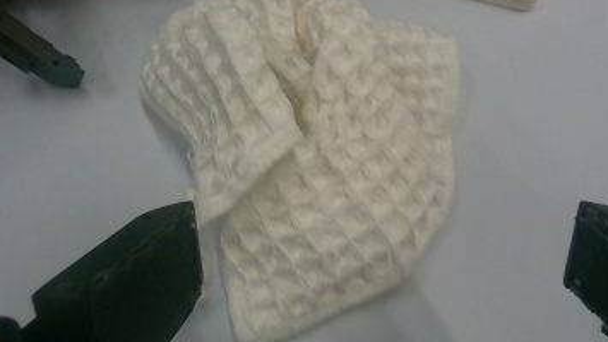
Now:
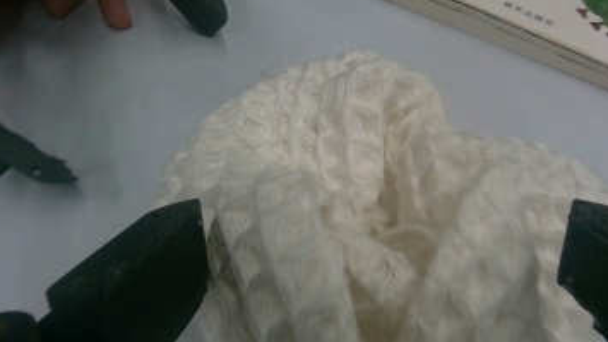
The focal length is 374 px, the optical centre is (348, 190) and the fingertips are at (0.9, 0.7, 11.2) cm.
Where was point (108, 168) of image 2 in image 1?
[104, 77]
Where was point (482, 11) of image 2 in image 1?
out of view
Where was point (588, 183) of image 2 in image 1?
[433, 35]
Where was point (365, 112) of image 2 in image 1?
out of view
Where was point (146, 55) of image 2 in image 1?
[122, 6]
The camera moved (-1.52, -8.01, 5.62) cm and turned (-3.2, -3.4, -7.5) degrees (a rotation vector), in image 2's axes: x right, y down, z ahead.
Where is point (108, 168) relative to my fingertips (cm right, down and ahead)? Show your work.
Same point in image 1: (104, 77)
Lens distortion: small
Without the rotation = (104, 77) rotated by (3.2, 3.4, 7.5) degrees = (148, 29)
Disparity in y = 29 − 168 = -139 px
Pixels from centre = 29 − 190 = -161 px
Depth = (focal length × move down − pixels from centre × move ahead) / disparity = (374 × (-8.01) − (-161) × 5.62) / (-139) = (-2995.74 − (-904.82)) / (-139) = -2090.92 / (-139) = 15.0 cm
Right of the camera = (x − centre x) × depth / focal length = (108 − 348) × 15.0 / 374 = -9.6 cm
Down from the camera = (y − centre y) × depth / focal length = (168 − 190) × 15.0 / 374 = -0.9 cm
From the fingertips = (right, down, depth) − fingertips = (-9.6, -0.9, 15.0) − (0.9, 0.7, 11.2) = (-10.5, -1.6, 3.8) cm
Between the fingers? no
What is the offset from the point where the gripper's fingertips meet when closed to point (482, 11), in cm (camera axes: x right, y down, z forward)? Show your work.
Same point in image 1: out of view, so can't triangulate
Depth ≈ 18.0 cm
Right of the camera ≈ 6.5 cm
Down from the camera ≈ -8.8 cm
From the fingertips = (right, down, depth) − fingertips = (6.5, -8.8, 18.0) − (0.9, 0.7, 11.2) = (5.6, -9.5, 6.8) cm
Between the fingers? no
